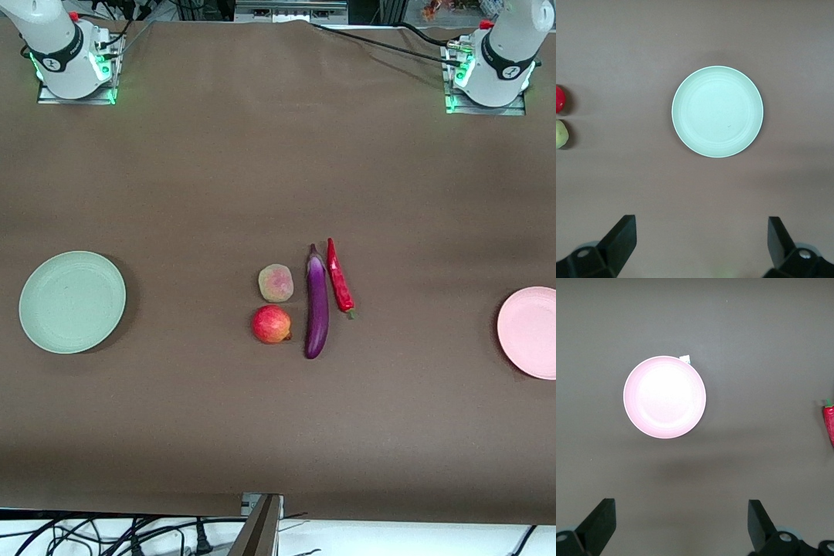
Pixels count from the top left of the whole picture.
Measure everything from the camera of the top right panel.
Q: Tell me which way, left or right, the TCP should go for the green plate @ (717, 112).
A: right
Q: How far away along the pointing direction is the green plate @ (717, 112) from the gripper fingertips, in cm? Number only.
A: 41.9
